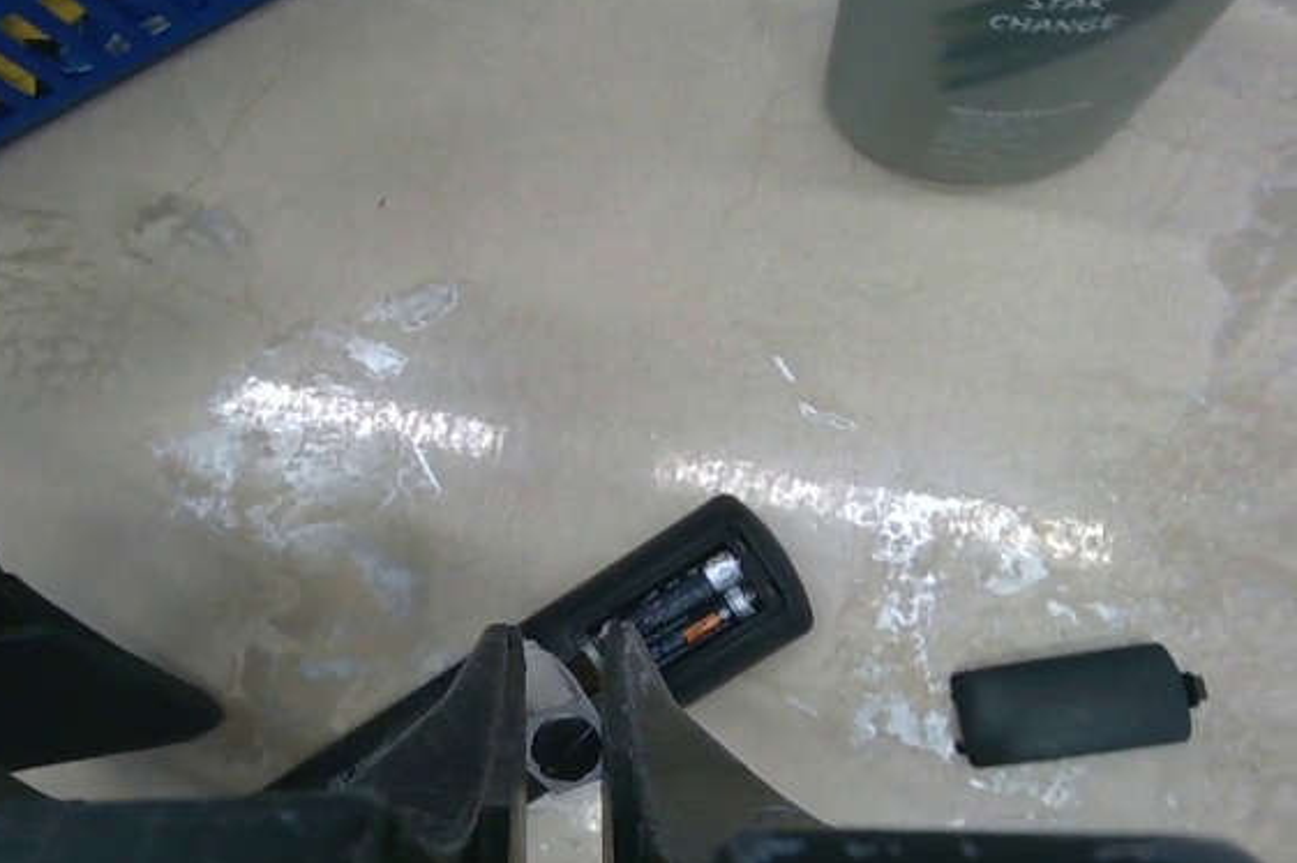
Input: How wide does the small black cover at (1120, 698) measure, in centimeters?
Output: About 2.6 cm
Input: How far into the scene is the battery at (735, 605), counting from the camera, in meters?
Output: About 0.253 m
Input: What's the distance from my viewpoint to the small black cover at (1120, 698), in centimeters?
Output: About 24.1 cm
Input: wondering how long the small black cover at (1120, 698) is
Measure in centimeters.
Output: About 6.2 cm
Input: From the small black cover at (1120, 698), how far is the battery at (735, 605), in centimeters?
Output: About 10.5 cm
